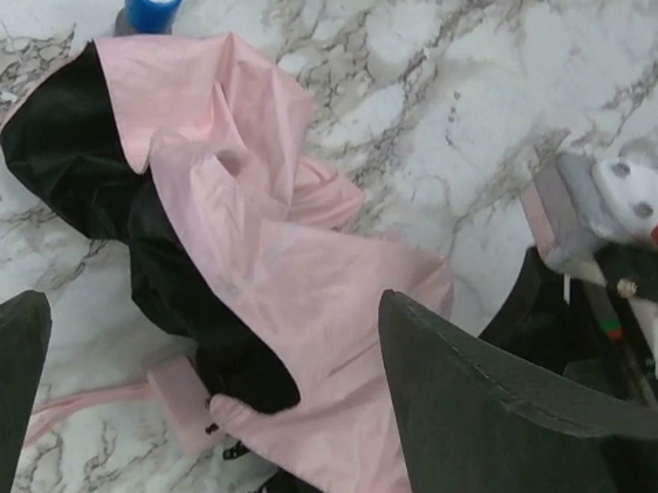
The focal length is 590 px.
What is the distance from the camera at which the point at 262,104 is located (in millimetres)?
312

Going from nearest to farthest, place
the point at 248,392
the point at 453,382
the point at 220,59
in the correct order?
the point at 453,382 → the point at 248,392 → the point at 220,59

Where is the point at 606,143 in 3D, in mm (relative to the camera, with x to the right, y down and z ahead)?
(212, -81, 492)

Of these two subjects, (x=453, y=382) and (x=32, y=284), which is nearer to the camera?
(x=453, y=382)

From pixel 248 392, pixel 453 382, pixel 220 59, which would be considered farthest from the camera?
pixel 220 59

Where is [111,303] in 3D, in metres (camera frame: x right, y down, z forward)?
(-0.119, 0.031, 0.314)

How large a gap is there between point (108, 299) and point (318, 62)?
0.666ft

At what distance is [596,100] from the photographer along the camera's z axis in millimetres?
493

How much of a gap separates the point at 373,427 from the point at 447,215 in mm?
201

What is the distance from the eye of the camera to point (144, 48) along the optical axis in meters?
0.28

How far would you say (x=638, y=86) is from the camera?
51.5cm

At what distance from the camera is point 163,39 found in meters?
0.29

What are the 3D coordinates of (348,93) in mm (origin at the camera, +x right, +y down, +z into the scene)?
(12, -101, 396)

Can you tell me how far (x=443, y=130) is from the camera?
42.6cm

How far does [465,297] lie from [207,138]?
21.0cm

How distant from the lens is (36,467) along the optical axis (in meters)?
0.29

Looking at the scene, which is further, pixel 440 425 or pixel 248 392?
pixel 248 392

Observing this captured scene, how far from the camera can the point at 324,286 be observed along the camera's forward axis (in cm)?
24.5

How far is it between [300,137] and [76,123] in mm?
116

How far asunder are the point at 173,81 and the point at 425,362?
0.767 feet

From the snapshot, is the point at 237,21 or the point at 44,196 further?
the point at 237,21

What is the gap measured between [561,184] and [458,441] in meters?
0.14

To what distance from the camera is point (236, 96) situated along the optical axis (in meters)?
0.32
